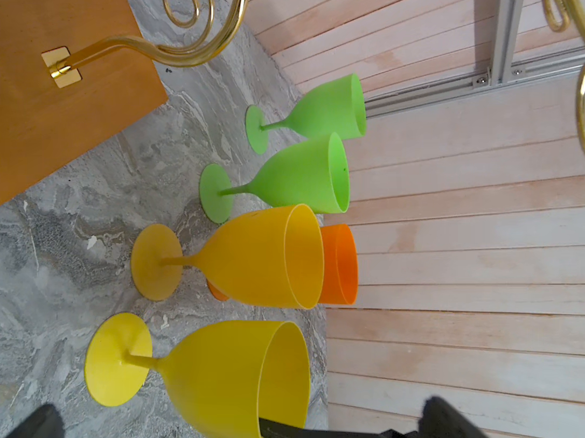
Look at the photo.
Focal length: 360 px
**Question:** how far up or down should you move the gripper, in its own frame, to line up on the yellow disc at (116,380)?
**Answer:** In the end effector's frame, the vertical correction needed to align with the yellow disc at (116,380) is 178 mm down.

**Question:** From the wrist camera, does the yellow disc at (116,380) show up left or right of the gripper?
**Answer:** Compared with the jaws, the yellow disc at (116,380) is off to the left.

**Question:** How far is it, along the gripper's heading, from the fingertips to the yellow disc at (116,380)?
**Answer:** Counting only the direction the gripper points, the yellow disc at (116,380) is ahead of the jaw tips by 158 mm.

